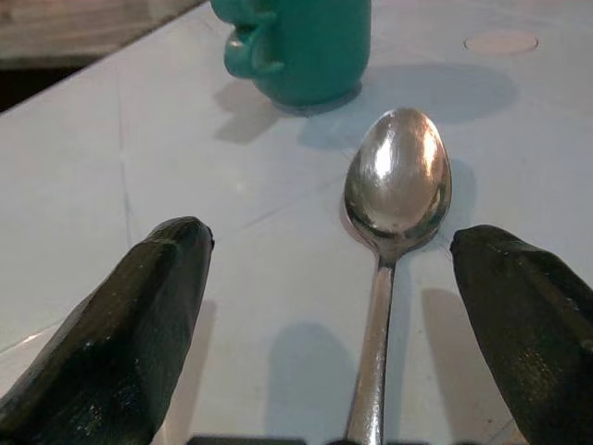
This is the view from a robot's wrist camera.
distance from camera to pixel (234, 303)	131 mm
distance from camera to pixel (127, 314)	62 mm
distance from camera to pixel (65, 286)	148 mm
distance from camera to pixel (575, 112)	181 mm
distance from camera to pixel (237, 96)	247 mm
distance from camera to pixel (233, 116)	229 mm
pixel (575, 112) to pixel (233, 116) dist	180 mm
